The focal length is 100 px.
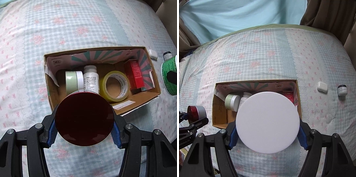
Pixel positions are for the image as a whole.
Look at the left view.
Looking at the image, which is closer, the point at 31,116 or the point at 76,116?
the point at 76,116

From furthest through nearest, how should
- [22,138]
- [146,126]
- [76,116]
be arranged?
[146,126] > [76,116] > [22,138]

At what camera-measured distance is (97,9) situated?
0.390 m

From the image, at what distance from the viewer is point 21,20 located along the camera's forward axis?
0.305 metres

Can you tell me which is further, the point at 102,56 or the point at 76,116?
the point at 102,56

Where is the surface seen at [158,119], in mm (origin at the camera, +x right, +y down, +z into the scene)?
(330, 150, 374)

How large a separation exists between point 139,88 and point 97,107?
0.336m

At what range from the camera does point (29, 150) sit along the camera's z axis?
0.161 feet

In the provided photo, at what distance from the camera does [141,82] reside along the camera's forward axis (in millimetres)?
335

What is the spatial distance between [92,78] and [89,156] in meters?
0.260

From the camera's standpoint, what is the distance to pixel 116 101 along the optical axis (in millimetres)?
310

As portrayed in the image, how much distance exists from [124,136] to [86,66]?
0.253 m

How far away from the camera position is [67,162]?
0.875ft

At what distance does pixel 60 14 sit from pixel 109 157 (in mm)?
607

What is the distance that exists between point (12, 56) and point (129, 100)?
443 mm

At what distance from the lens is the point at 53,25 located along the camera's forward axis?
0.332 metres

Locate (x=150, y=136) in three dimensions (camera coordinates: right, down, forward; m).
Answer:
(0.054, 0.042, 0.067)

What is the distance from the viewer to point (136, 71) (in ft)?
1.096

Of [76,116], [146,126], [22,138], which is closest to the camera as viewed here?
[22,138]

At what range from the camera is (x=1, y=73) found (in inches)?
10.39

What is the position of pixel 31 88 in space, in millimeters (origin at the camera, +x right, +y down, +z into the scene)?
(-183, 2, 286)

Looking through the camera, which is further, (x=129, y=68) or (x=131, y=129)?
(x=129, y=68)
